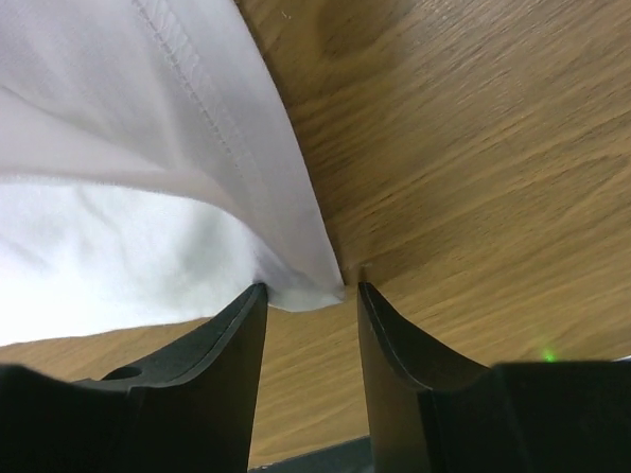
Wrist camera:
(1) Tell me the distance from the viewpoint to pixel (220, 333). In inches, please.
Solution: 3.9 inches
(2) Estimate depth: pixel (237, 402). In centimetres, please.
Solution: 10.2 centimetres
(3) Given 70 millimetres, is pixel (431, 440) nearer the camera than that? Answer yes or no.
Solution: Yes
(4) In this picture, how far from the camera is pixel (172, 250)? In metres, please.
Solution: 0.136 metres
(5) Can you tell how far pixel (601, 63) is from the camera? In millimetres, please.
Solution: 96 millimetres
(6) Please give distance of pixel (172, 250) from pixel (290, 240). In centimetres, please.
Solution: 3.9 centimetres
